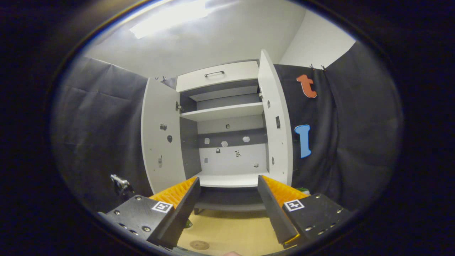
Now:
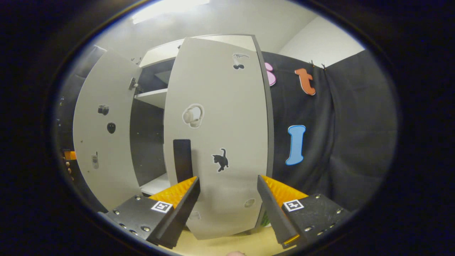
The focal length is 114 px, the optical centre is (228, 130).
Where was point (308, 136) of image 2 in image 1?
[313, 133]
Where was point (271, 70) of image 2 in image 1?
hidden
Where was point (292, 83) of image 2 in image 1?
[295, 90]
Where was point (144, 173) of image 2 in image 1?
[188, 170]
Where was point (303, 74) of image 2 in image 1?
[304, 80]
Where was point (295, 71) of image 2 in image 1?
[296, 78]
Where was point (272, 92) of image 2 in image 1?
hidden
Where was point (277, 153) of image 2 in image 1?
hidden
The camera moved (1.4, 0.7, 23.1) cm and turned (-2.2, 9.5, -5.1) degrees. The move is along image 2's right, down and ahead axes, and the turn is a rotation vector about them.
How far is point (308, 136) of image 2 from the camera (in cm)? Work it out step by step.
Same point in image 1: (313, 133)
Lens distortion: too large to triangulate
Depth by eye ≈ 70.7 cm
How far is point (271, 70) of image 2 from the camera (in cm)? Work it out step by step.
Same point in image 1: hidden, so can't triangulate
Depth by eye ≈ 69.0 cm
